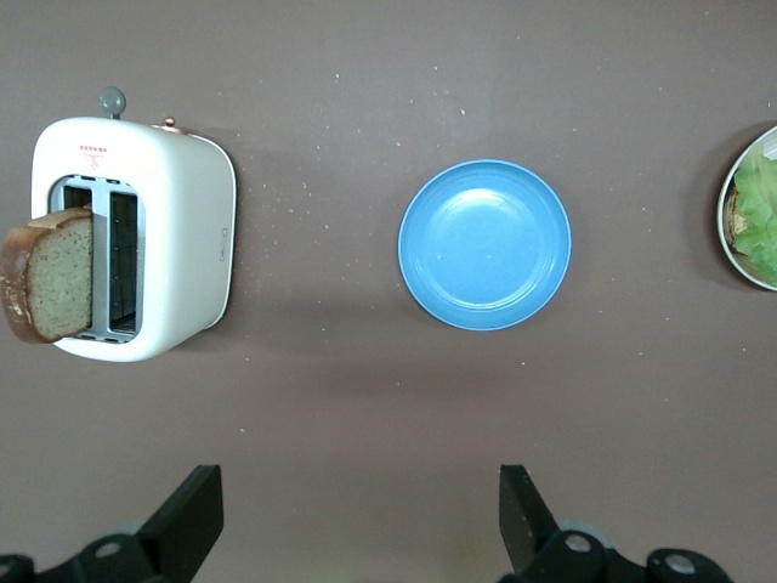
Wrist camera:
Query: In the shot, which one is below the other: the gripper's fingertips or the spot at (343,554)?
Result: the spot at (343,554)
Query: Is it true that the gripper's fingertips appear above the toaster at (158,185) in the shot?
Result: no
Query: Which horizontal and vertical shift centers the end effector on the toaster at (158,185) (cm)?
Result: left 19.5 centimetres; up 13.8 centimetres
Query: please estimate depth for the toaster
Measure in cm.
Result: approximately 40.9 centimetres
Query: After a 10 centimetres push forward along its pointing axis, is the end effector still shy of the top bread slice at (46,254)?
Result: yes
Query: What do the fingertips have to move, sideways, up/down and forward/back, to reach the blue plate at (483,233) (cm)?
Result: right 11.7 centimetres; up 10.2 centimetres; forward 40.3 centimetres
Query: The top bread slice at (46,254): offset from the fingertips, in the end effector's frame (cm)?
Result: left 26.5 centimetres; up 7.8 centimetres; forward 21.3 centimetres
